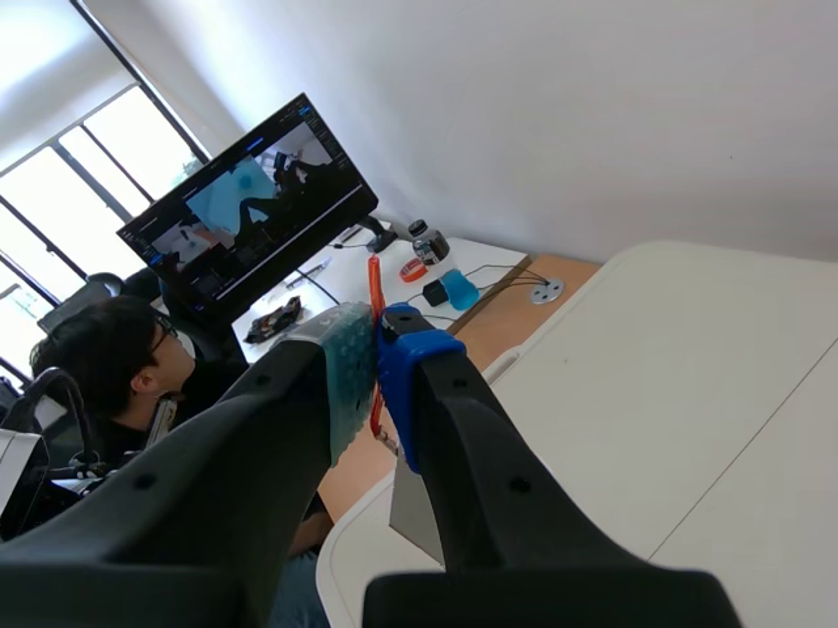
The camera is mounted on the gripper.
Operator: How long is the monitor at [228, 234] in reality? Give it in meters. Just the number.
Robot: 0.614
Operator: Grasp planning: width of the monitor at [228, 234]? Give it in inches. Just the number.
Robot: 14.1
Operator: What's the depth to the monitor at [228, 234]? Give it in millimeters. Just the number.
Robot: 1410
